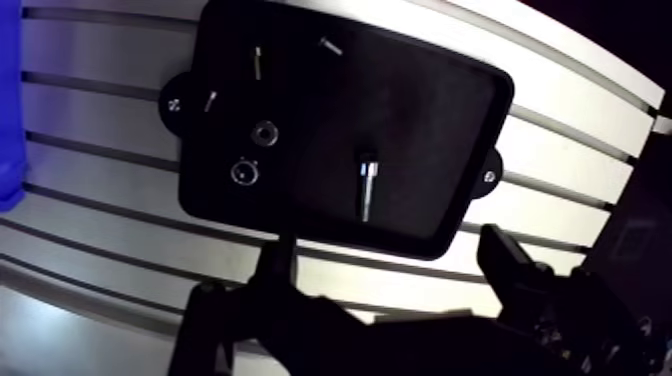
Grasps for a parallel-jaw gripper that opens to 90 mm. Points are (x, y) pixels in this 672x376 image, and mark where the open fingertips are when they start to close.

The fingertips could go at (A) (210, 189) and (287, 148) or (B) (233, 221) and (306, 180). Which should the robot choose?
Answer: A

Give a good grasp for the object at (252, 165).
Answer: [[218, 159], [275, 177]]

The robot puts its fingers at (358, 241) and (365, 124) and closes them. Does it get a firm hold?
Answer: No

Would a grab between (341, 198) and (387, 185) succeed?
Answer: Yes

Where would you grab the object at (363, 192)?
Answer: [[341, 185], [386, 189]]

